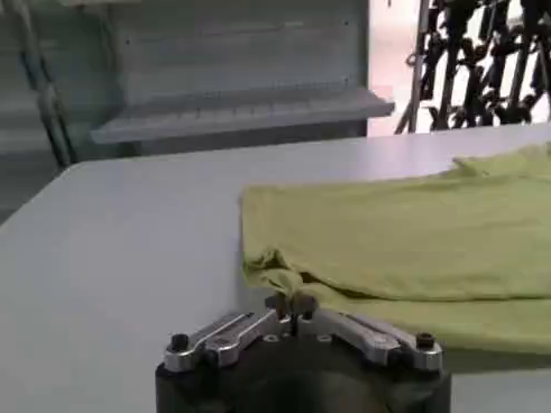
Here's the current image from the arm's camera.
How far is it from the T-shirt located at 447,240 over to pixel 277,221? Reply in plain English.
The direct distance between the T-shirt located at 447,240 and pixel 277,221 works out to 16.5 cm.
How far is it from pixel 140,60 over to pixel 75,276? Reply in plain English.
The direct distance between pixel 140,60 and pixel 75,276 works out to 118.6 cm.
How far is it from pixel 338,199 over to pixel 246,118? Reply in plain English.
The direct distance between pixel 338,199 and pixel 246,118 works out to 73.6 cm.
How far is it from pixel 211,104 over to pixel 132,256? Reply in plain English.
The direct distance between pixel 211,104 and pixel 132,256 works out to 99.6 cm.
Say the depth of the T-shirt located at 447,240. Reply in plain English.
The distance between the lens and the T-shirt located at 447,240 is 34.9 cm.
From where this photo was taken, how far away is pixel 140,60? Reply in plain English.
The camera is separated from pixel 140,60 by 132.5 cm.
Depth reading at pixel 211,104? Reply in plain English.
Looking through the camera, pixel 211,104 is about 127.5 cm away.
Please tell me the depth of pixel 338,199 as seen from the camera. Reply in plain English.
Pixel 338,199 has a depth from the camera of 42.7 cm.
